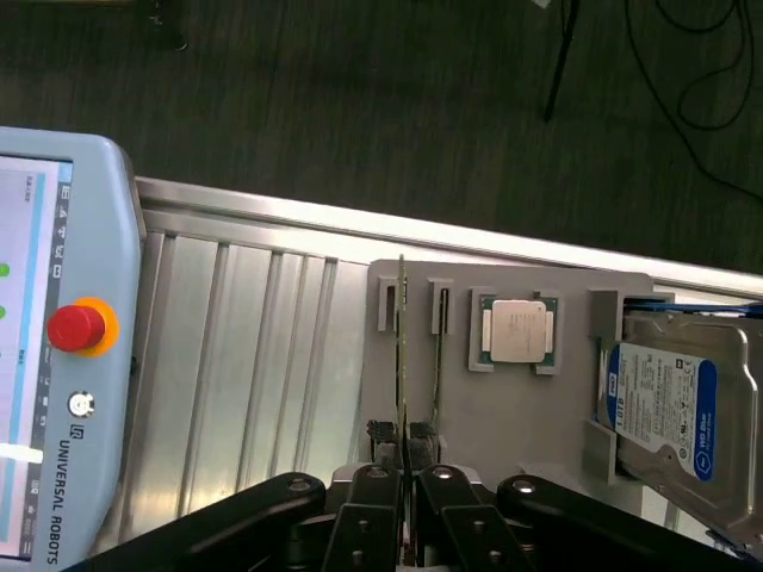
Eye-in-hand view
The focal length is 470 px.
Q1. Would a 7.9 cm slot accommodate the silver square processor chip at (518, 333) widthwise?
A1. yes

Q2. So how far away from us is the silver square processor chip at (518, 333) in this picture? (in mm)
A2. 320 mm

